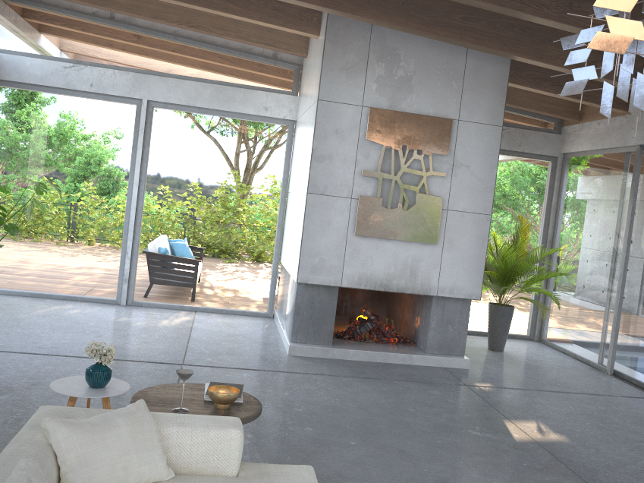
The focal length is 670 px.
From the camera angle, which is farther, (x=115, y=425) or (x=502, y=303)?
(x=502, y=303)

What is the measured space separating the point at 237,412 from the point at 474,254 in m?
4.26

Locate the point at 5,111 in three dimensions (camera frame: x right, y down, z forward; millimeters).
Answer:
(-3970, -1635, 8544)

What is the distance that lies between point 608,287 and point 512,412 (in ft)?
10.1

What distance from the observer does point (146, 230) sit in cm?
889

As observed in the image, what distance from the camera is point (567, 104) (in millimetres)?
8985

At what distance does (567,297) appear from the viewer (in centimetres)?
909

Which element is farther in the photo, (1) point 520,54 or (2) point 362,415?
(1) point 520,54

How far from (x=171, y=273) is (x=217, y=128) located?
2.00 metres

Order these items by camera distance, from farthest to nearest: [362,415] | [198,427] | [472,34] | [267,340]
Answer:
[267,340]
[472,34]
[362,415]
[198,427]

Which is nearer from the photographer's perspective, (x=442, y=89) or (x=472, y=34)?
(x=472, y=34)

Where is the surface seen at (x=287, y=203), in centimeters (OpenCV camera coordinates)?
(-45, -50, 893)

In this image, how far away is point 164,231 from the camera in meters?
8.92

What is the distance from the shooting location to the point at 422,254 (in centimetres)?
722

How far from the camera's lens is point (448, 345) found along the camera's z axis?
294 inches

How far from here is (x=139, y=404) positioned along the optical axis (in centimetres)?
319

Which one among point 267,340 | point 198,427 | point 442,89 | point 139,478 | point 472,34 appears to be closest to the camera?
point 139,478

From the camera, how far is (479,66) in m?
7.16

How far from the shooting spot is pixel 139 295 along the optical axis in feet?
29.3

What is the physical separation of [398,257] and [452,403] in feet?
5.89

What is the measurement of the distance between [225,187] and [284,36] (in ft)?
6.90

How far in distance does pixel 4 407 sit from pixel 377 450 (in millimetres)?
2546

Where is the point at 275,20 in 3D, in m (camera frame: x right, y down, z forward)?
(-0.50, -2.40, 7.28)
